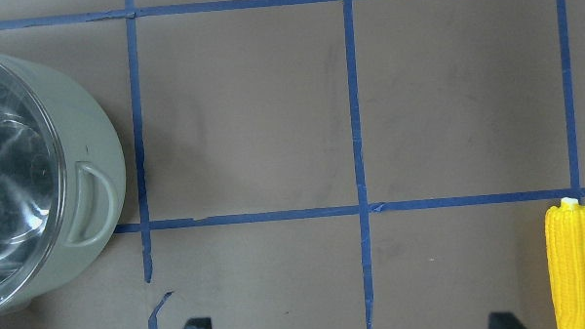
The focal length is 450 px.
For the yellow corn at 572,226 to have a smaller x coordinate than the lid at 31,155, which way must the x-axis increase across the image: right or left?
left
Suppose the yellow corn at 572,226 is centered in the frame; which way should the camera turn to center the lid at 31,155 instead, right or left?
left
